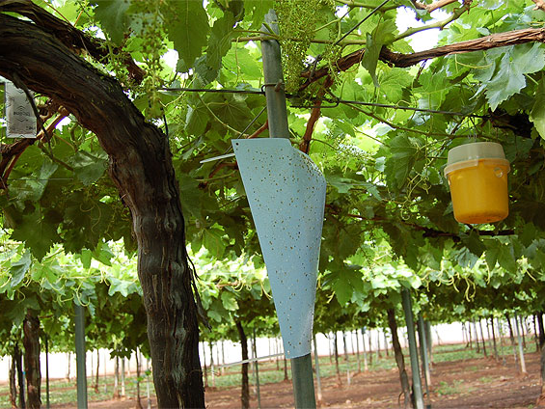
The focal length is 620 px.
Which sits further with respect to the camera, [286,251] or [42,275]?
[42,275]

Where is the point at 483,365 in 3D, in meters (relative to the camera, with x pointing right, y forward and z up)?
(7.18, 21.30, -5.46)

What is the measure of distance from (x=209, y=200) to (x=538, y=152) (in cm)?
158

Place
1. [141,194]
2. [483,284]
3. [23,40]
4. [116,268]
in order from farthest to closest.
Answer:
[483,284], [116,268], [141,194], [23,40]

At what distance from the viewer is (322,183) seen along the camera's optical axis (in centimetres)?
168

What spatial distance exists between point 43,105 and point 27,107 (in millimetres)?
375

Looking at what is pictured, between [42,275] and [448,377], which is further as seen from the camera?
[448,377]

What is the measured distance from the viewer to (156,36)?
1.14 meters

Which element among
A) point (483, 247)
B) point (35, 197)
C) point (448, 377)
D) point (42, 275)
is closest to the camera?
point (35, 197)

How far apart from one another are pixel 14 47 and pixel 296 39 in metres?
0.75

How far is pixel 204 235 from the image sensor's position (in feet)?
12.1

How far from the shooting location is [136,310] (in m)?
7.06

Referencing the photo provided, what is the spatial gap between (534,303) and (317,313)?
4.57 metres

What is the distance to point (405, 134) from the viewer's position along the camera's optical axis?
277 centimetres

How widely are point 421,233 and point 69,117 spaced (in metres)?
2.71

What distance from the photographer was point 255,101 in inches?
100

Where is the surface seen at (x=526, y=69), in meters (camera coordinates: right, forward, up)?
(0.83, 2.05, 0.44)

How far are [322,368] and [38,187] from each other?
83.8 feet

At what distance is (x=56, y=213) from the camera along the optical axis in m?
2.80

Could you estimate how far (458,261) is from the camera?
5.06m

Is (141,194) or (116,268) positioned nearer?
(141,194)

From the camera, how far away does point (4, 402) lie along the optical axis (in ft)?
67.5

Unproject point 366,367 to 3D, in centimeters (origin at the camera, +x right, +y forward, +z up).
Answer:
(346, 2309, -601)
